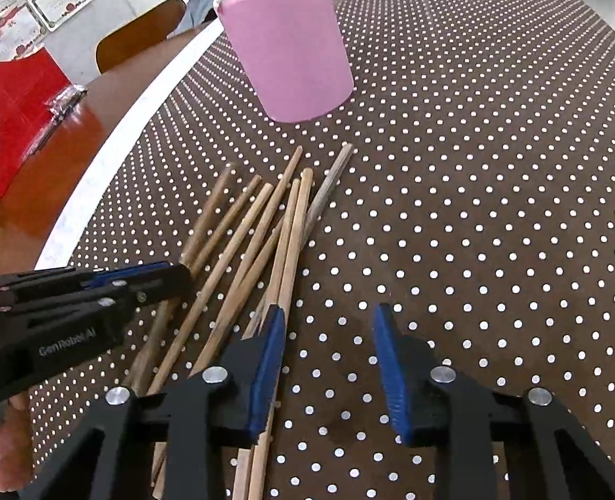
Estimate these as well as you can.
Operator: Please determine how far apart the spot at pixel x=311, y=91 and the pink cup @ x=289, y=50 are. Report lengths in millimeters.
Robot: 37
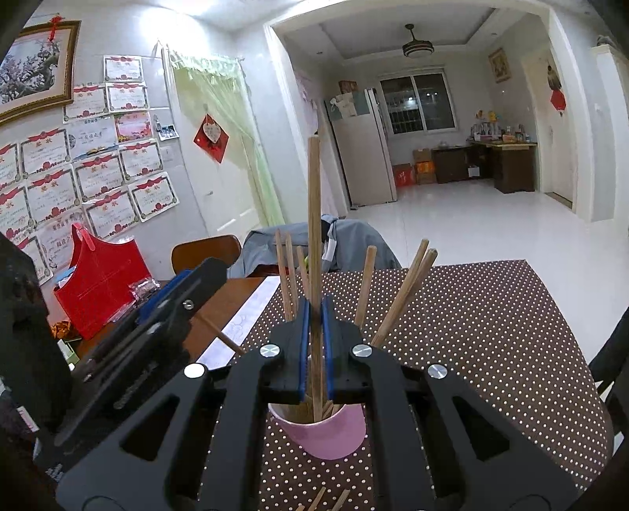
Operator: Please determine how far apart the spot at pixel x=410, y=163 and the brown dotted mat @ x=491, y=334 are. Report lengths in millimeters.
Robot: 4536
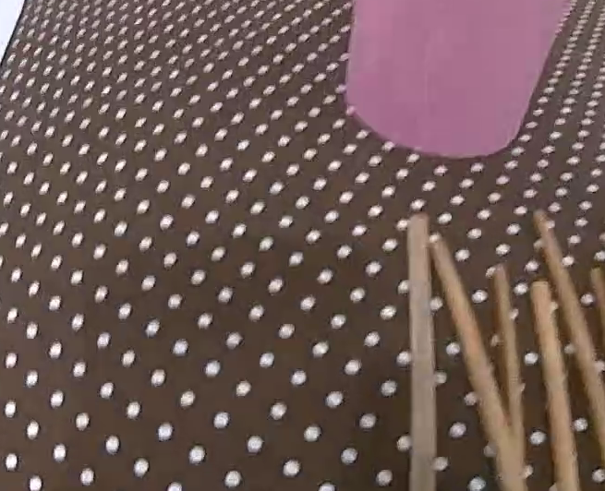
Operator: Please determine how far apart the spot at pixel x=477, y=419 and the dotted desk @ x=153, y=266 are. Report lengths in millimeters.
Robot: 119
